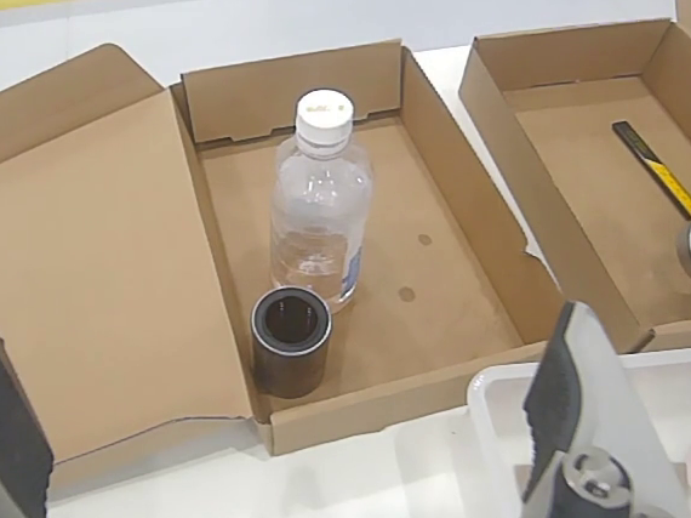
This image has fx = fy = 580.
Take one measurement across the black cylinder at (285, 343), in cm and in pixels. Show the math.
Physical size ≈ 4.7 cm
Opposite edges: (252, 343), (330, 343)
Size in pixels = 330 − 252 = 78 px
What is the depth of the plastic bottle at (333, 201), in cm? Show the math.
Physical size ≈ 5.9 cm
Opposite edges: (272, 194), (369, 205)
Size in pixels = √((369 − 272)² + (205 − 194)²) = 98 px
Depth = focal length × physical size / size in pixels = 580 × 5.9 / 98 = 34.9 cm
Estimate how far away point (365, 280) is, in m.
0.46
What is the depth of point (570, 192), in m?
0.51
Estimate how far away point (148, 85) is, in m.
0.50
